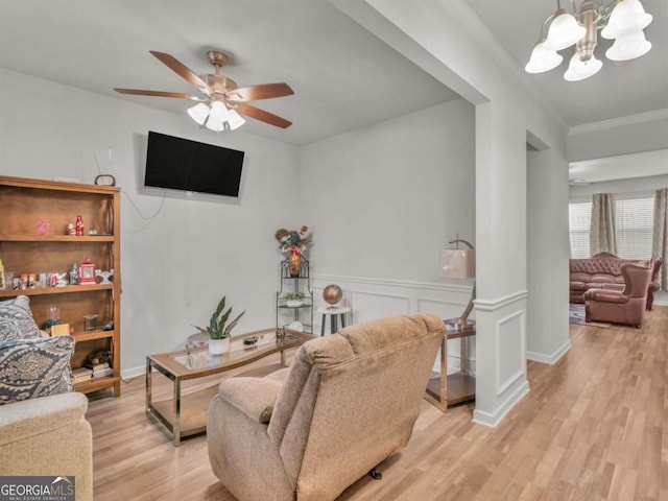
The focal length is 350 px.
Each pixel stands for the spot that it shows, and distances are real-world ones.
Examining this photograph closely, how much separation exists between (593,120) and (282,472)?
4.53 metres

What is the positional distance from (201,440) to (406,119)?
345 cm

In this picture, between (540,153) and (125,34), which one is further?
(540,153)

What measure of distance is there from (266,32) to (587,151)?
3.81 m

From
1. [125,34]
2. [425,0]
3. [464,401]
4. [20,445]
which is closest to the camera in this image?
[20,445]

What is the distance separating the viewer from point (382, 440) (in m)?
1.81

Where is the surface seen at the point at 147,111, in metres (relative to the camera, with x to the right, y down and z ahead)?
(-1.87, -1.40, 3.50)

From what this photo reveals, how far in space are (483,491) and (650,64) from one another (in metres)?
3.24

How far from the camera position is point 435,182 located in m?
3.54

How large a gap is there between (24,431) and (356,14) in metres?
2.05

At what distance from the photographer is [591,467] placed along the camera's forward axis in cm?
200

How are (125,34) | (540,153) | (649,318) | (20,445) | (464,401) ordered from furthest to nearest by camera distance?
(649,318)
(540,153)
(464,401)
(125,34)
(20,445)

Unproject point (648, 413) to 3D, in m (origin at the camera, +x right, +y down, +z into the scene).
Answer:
(2.36, 1.22, 2.61)

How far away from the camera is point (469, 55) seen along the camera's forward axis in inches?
87.4

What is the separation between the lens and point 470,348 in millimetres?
3336

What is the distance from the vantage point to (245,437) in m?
1.60

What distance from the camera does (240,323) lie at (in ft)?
14.3

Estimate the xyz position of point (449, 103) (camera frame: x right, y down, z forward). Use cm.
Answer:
(112, -143, 339)

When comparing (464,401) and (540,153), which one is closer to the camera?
(464,401)

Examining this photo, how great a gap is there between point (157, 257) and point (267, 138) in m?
2.04

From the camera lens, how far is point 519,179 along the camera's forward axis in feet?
9.59

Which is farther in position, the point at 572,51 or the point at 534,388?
the point at 534,388

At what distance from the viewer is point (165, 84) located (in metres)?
2.99
